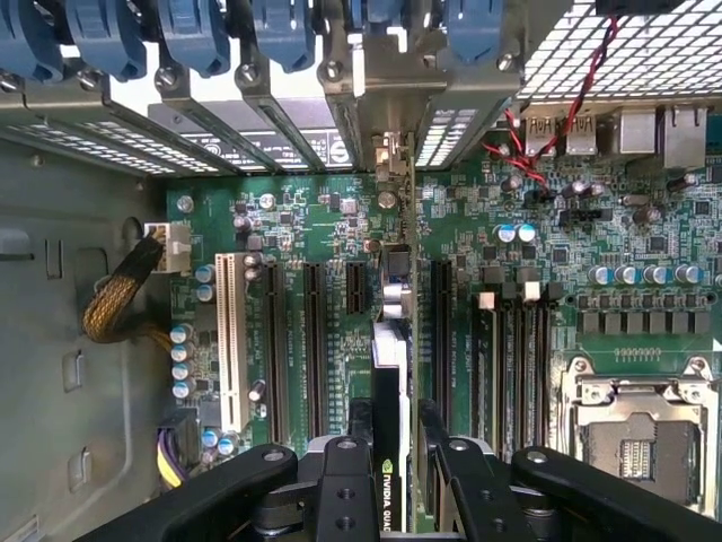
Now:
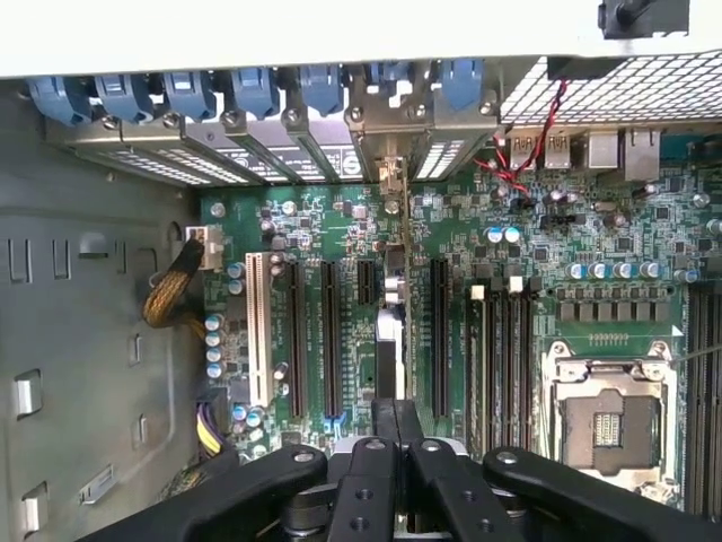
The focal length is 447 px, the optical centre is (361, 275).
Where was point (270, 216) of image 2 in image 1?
[245, 211]
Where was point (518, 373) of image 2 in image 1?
[533, 393]
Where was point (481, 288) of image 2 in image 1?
[490, 295]
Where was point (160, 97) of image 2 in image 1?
[74, 49]
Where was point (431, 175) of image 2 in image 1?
[432, 162]
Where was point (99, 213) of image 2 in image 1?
[21, 205]
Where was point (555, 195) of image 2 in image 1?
[578, 187]
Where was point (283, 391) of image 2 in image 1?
[261, 413]
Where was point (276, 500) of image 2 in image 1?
on the gripper
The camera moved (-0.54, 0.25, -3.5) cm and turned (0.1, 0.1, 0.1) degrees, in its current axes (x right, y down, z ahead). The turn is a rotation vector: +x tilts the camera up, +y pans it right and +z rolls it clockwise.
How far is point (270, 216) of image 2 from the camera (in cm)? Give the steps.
In image 1: (245, 211)
Lens distortion: small
Without the rotation = (245, 211) rotated by (-0.1, -0.1, -0.1) degrees = (244, 212)
Shift in x = 244 - 270 = -26 px
Pixels from centre = 244 - 361 = -117 px
Depth = (focal length × move right - pixels from centre × move ahead) / shift = (447 × (-0.54) - (-117) × (-3.5)) / (-26) = (-241.38 - 409.5) / (-26) = -650.88 / (-26) = 25.0 cm
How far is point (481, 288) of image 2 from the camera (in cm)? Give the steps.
In image 1: (490, 295)
Lens distortion: small
Without the rotation = (490, 295) rotated by (-0.1, -0.1, -0.1) degrees = (489, 296)
Shift in x = 489 - 481 = 8 px, too small to triangulate
Depth by eye ≈ 23.2 cm
